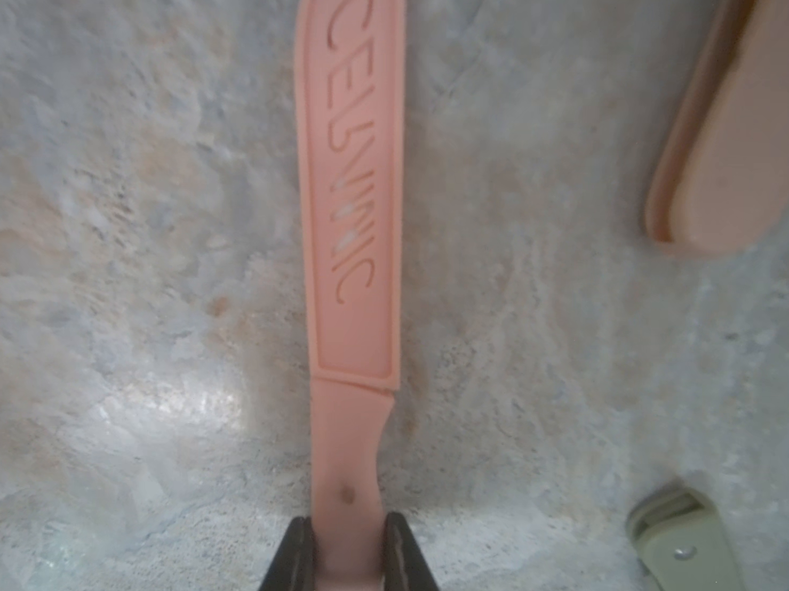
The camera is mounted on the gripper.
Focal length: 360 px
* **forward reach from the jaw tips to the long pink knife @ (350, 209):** 0.9 cm
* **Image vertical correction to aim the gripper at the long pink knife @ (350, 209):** up
